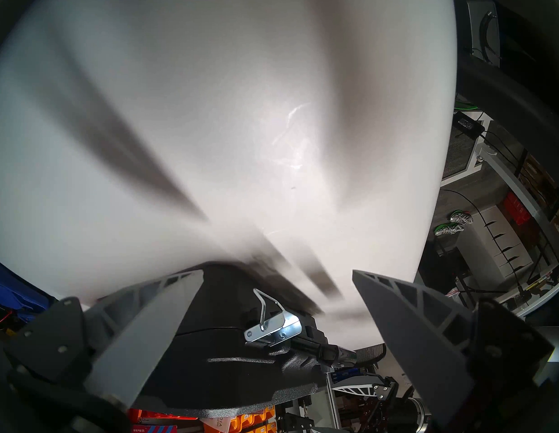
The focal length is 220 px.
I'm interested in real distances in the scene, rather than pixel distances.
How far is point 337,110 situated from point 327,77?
16 mm

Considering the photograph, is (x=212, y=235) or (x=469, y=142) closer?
(x=212, y=235)

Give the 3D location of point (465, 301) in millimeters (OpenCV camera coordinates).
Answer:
(1880, 862, 1927)

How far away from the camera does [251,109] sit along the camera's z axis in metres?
0.091

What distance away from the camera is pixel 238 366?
5.62 inches

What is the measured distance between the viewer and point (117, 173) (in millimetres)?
105

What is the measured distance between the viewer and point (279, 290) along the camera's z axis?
9.94 inches

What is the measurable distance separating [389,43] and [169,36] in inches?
3.25

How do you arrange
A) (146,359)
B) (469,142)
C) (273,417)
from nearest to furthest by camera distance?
1. (146,359)
2. (273,417)
3. (469,142)

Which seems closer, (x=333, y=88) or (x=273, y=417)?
(x=333, y=88)

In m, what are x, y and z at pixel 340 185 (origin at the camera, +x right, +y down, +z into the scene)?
(0.037, -0.019, 0.133)

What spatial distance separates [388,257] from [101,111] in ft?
0.834

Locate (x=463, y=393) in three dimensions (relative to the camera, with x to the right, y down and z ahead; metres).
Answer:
(0.048, 0.046, 0.042)

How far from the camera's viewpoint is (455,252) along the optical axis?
2.466 m

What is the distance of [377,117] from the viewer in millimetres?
100

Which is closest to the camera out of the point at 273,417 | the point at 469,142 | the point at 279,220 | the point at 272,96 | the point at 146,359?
the point at 146,359

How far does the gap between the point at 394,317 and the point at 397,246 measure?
0.149m

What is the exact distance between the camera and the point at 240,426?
1.980 ft

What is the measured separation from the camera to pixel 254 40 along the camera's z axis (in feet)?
0.232

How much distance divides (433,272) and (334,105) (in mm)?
2632

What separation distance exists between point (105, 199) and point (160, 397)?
0.135 meters

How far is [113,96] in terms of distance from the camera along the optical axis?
7.6 cm

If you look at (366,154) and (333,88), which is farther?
(366,154)
